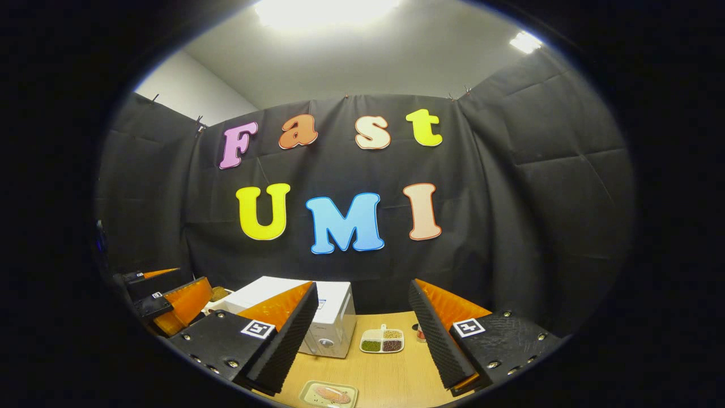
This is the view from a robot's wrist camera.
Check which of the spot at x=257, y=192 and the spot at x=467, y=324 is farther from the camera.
The spot at x=257, y=192.

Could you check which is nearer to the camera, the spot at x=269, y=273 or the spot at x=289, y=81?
The spot at x=269, y=273.

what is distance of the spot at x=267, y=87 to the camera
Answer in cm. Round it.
159 cm.

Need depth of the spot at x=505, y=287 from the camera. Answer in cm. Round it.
52 cm.

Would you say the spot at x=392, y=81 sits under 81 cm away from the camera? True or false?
False.

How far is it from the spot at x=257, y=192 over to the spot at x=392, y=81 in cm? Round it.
204 cm.

